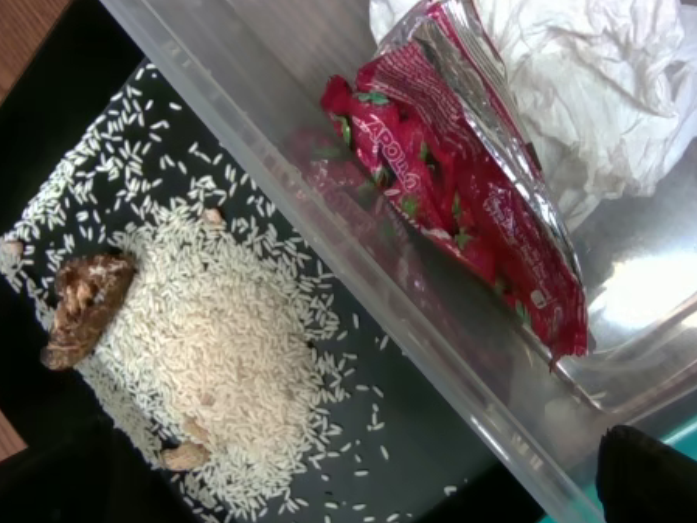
Estimate the camera's range to point 396,154. I need it in centimetres.
Its depth is about 18.6 cm.
Find the depth of point 339,210. I need it in centimetres.
Approximately 14.1 cm.
Along the viewing direction, how far away is point 230,455 (centimetres)?
Close to 25.0 cm.
Is point 157,413 more remote from the camera than point 676,182? Answer yes or no.
Yes.
